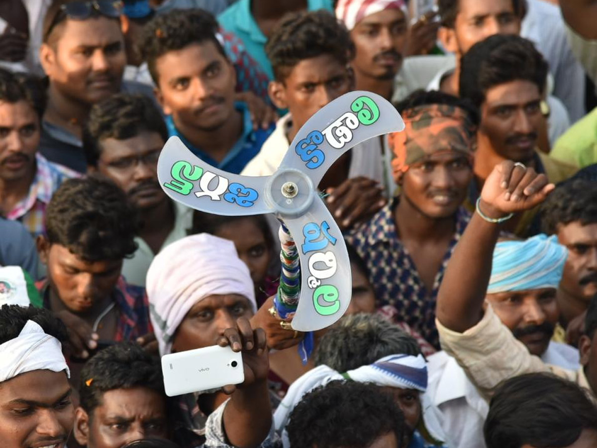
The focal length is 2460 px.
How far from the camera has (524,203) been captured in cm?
790

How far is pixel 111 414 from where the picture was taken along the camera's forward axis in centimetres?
872

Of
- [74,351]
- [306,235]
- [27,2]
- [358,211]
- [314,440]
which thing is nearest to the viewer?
[306,235]

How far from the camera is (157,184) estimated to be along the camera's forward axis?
11.9 m

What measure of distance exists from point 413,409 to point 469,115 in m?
3.20

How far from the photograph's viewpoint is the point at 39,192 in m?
11.8

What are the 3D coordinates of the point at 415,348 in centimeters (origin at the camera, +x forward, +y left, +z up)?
(918, -43, -46)

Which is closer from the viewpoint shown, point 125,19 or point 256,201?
point 256,201

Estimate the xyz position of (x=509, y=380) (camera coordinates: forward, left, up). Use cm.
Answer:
(884, -76, -56)

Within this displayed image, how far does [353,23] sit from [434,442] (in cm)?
563

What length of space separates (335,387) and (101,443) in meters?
0.96

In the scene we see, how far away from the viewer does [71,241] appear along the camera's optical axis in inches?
401

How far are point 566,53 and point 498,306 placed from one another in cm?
593

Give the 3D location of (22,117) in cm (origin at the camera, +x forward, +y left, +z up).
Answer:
(1177, 132, 51)

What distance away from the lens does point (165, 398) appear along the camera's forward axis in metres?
8.98

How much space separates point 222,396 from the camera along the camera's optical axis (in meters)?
8.97

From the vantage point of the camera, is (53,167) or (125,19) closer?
(53,167)

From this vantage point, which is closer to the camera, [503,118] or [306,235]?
[306,235]

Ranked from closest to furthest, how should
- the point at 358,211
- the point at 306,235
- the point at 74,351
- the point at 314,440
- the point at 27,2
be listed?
the point at 306,235 → the point at 314,440 → the point at 74,351 → the point at 358,211 → the point at 27,2

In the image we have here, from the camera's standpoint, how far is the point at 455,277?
853 cm

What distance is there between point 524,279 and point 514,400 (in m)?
1.60

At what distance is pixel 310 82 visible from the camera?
12.4m

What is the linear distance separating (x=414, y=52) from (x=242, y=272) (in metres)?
6.01
